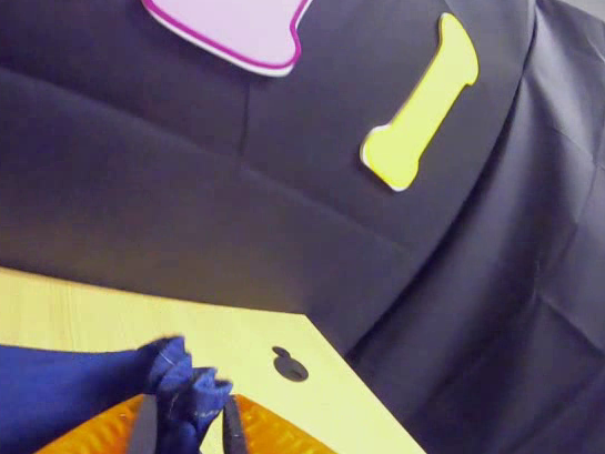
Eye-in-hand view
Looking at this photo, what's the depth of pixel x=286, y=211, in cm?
37.1

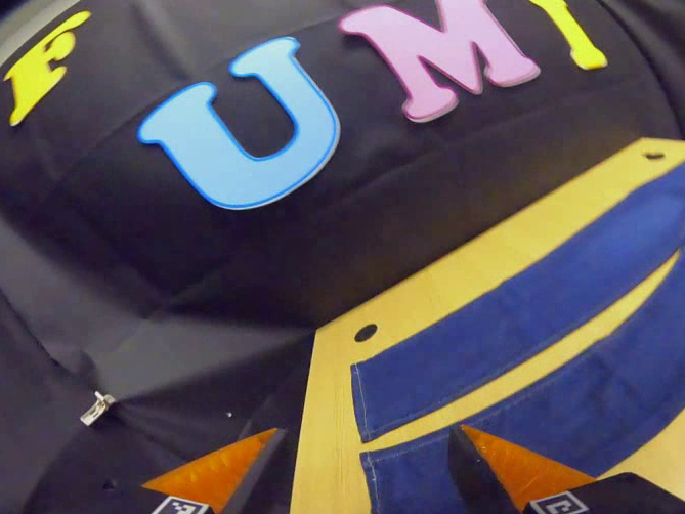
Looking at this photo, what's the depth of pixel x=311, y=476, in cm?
32.4

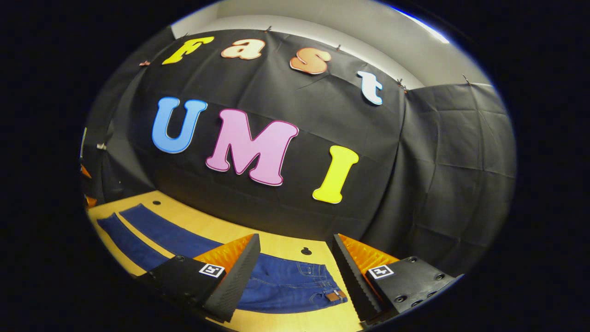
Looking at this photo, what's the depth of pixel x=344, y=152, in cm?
65.3

